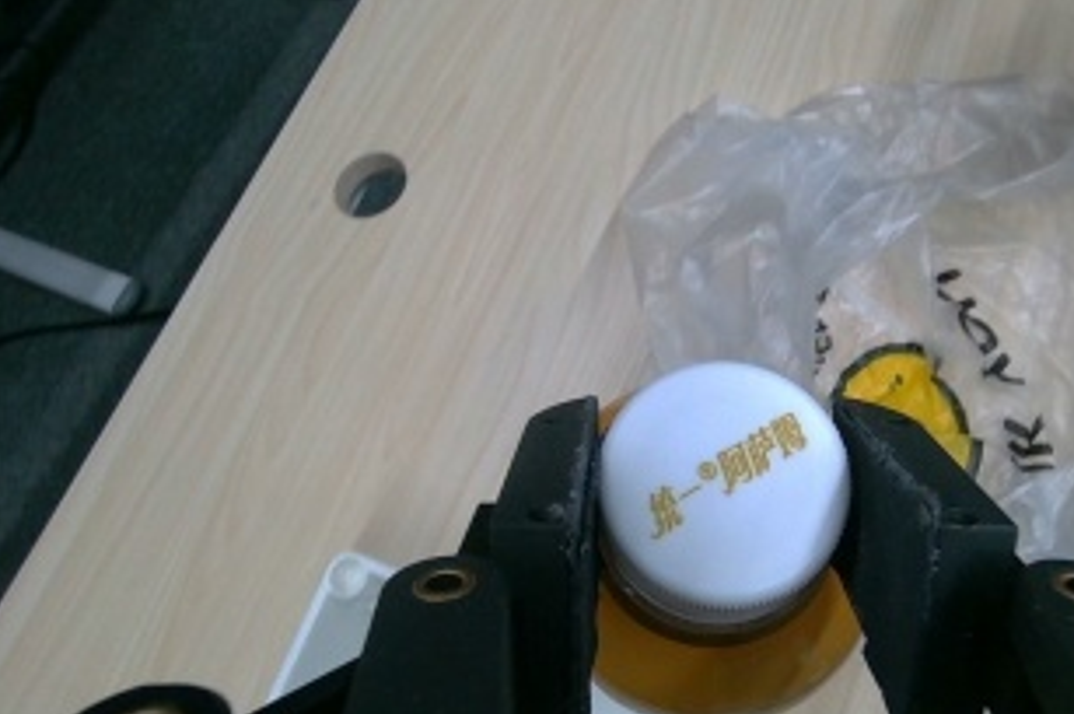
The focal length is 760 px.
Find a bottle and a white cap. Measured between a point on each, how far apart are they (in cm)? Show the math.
Bottle: at (729, 631), depth ≈ 9.7 cm
White cap: at (725, 491), depth ≈ 9.1 cm
Offset across the image ≈ 1.8 cm
Depth offset = 9.7 - 9.1 = 0.6 cm
Straight-line distance = √(offset across the image² + depth offset²) = √(1.8² + 0.6²) = 1.9 cm
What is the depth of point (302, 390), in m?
0.445
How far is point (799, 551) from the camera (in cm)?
9.0
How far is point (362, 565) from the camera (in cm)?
32.1
